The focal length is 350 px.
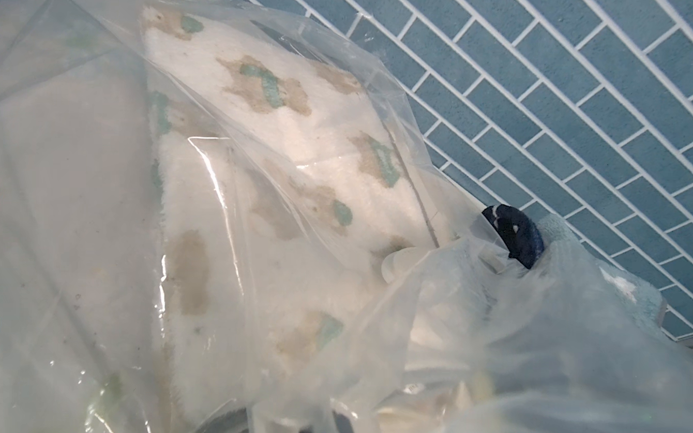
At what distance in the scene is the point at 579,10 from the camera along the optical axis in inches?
16.89

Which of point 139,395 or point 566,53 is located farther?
point 566,53

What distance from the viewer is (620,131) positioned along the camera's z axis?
1.664ft

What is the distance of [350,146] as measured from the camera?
0.318 m

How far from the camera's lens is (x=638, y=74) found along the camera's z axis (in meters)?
0.460

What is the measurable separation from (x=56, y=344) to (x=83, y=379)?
0.078 ft

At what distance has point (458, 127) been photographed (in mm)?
547

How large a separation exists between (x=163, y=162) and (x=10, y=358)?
0.125 m

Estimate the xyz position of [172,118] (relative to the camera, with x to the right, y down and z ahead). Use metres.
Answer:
(-0.115, -0.060, 0.221)

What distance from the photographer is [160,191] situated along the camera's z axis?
193 mm

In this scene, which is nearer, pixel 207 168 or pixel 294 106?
pixel 207 168

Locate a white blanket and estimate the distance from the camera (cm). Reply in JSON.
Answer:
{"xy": [268, 133], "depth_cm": 27.3}

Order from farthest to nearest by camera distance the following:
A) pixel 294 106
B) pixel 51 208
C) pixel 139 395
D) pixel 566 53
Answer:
pixel 566 53
pixel 294 106
pixel 51 208
pixel 139 395

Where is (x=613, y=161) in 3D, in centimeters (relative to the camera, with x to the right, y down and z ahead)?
(38.8, -7.5, 53.7)

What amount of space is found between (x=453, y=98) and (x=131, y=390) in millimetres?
501

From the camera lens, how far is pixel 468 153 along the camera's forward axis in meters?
0.572

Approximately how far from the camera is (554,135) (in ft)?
1.732

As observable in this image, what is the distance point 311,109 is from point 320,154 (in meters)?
0.046
